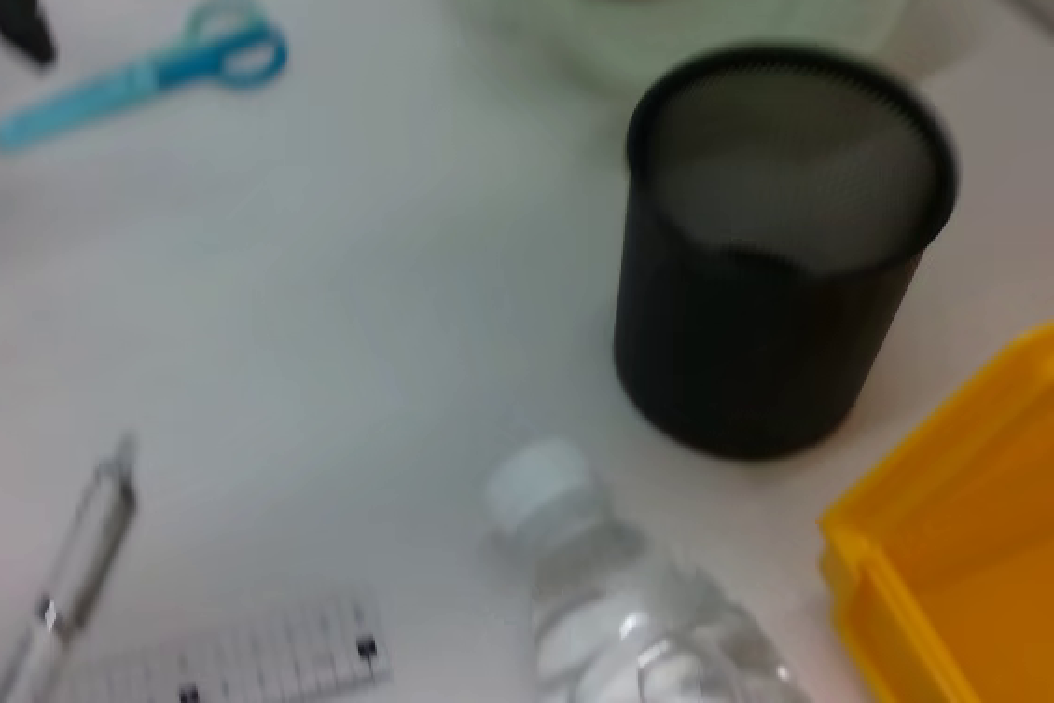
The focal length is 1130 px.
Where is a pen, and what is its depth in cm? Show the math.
Pixel: (107, 511)
Opposite edges: (54, 565), (100, 586)
Size in the image = √((100 − 54)² + (586 − 565)²) = 51 px
Actual size ≈ 1.5 cm
Depth = focal length × actual size / size in the image = 1130 × 1.5 / 51 = 33.2 cm
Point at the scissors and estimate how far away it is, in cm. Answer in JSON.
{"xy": [226, 32], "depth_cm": 47.4}
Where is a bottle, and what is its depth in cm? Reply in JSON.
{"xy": [633, 627], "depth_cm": 28.1}
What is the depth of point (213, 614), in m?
0.331
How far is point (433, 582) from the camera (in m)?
0.334
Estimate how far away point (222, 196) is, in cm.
42.9
